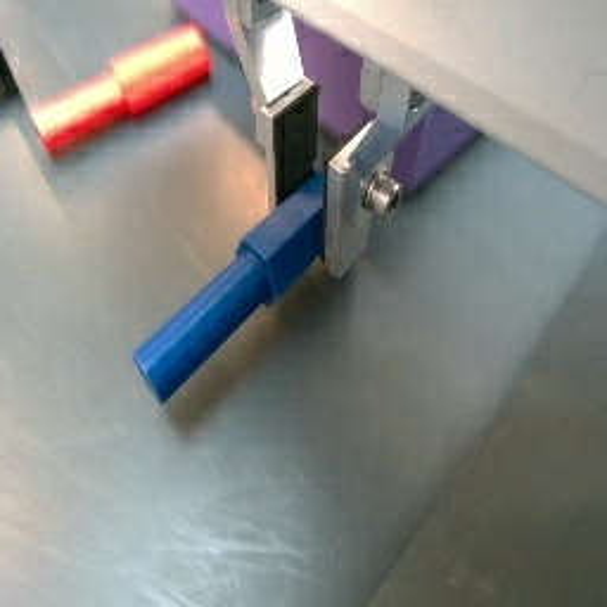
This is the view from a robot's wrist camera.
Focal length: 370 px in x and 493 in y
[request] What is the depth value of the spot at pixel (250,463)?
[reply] 12.2 cm
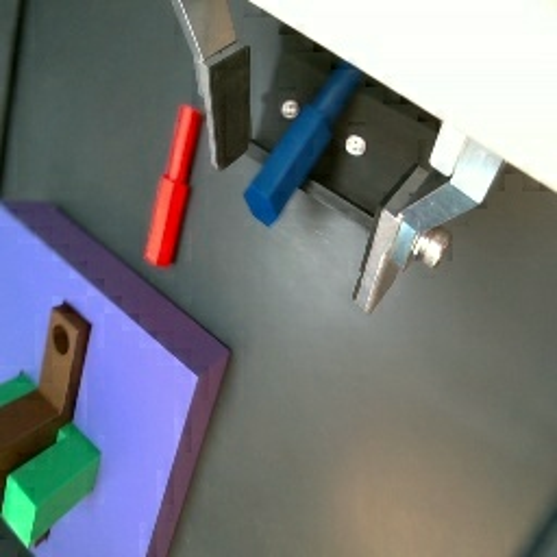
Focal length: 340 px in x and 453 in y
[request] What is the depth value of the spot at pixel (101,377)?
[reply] 27.5 cm
